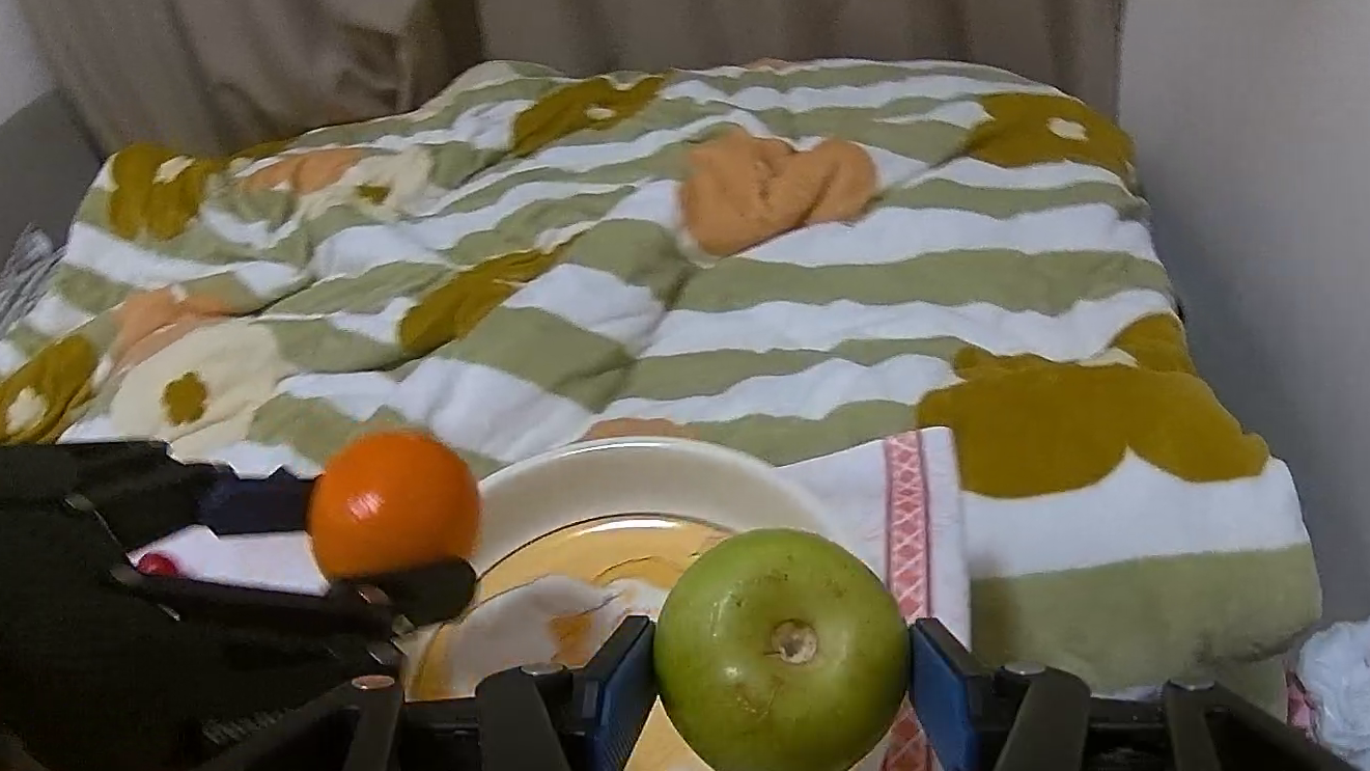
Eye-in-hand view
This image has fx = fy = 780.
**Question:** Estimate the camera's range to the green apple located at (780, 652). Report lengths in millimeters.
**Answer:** 125 mm.

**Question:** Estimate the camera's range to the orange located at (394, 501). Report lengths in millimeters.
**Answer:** 196 mm.

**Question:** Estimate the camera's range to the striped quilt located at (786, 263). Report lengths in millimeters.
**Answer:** 758 mm.

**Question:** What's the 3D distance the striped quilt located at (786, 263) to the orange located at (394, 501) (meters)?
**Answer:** 0.607 m.

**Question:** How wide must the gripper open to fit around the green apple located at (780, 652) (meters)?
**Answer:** 0.044 m.

